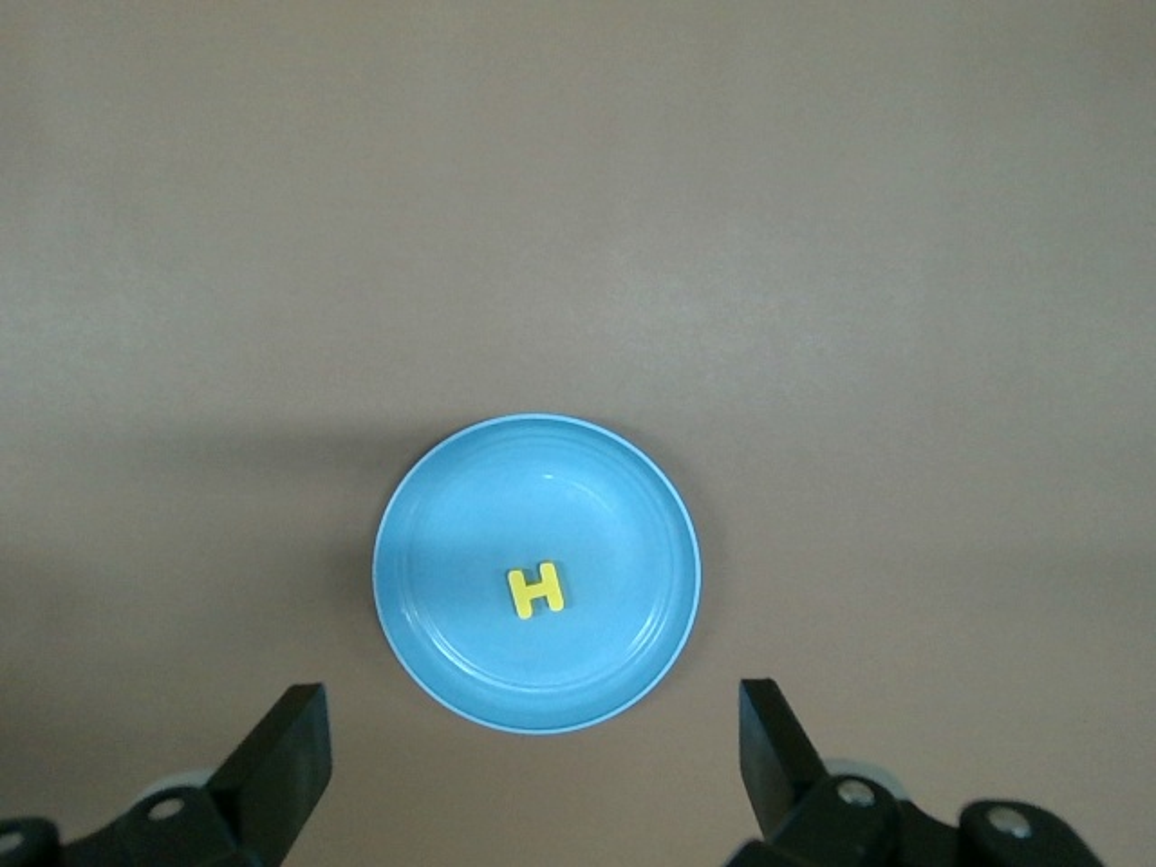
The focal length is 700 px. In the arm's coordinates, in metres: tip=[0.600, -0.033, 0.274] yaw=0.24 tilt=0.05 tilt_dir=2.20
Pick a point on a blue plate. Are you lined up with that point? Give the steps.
Blue plate: at (434, 616)
Going straight down, the gripper lands at: (568, 503)
Error right in the image ~ -0.084 m
Error up in the image ~ -0.071 m
Image right, in the arm's axes = (cos(yaw), sin(yaw)) = (cos(0.24), sin(0.24)) = (0.971, 0.238)
Image up, in the arm's axes = (-sin(yaw), cos(yaw)) = (-0.238, 0.971)
Move = error right * image right + error up * image up = -0.084 * (0.971, 0.238) + (-0.071) * (-0.238, 0.971) = (-0.065, -0.089) m
Goal = tip + move = (0.600, -0.033) + (-0.065, -0.089) = (0.535, -0.122) m
Distance to move = sqrt((-0.065)**2 + (-0.089)**2) = 0.110 m
Lined up (within 0.02 m)? 0.110 >= 0.02, so no
